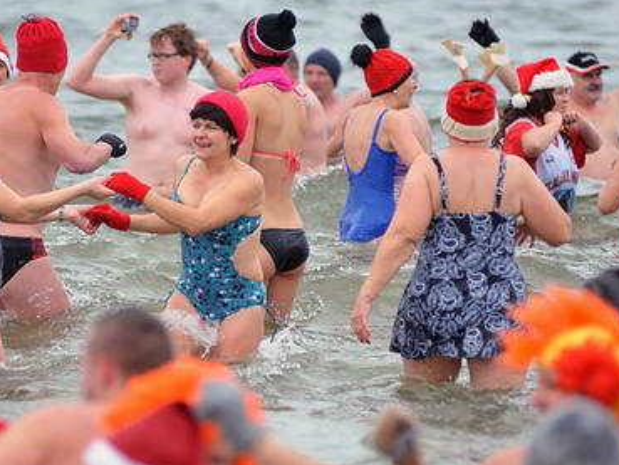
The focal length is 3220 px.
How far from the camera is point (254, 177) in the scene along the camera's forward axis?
609 inches

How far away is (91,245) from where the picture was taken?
80.4ft

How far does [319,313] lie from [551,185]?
184 centimetres

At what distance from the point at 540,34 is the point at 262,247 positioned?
26.4 meters

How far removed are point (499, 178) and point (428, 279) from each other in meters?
0.61

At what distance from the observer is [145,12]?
46.8 meters

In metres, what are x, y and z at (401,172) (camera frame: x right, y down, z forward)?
(0.59, -0.38, 20.50)

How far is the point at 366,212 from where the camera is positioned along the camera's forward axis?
2052 centimetres

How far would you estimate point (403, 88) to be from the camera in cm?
1905

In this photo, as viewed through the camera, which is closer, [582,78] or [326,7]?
[582,78]

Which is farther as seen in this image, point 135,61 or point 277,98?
point 135,61

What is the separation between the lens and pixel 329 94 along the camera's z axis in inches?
1132

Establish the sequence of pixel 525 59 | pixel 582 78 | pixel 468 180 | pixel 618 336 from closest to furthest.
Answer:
pixel 618 336, pixel 468 180, pixel 582 78, pixel 525 59

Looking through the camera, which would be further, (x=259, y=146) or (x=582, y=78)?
(x=582, y=78)

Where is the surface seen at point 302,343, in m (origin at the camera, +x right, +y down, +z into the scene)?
(-0.04, 0.65, 18.79)

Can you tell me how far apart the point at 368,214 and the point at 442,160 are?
6.25 meters

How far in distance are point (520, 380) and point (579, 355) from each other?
24.5ft

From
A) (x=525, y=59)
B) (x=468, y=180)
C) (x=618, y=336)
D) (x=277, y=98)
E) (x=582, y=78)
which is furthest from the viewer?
(x=525, y=59)

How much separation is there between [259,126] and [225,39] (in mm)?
24329

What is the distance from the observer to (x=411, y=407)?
15065mm

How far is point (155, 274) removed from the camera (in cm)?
2321

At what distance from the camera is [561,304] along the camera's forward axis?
7906 mm

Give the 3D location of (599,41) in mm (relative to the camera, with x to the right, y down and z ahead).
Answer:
(3841, -2531, 42725)
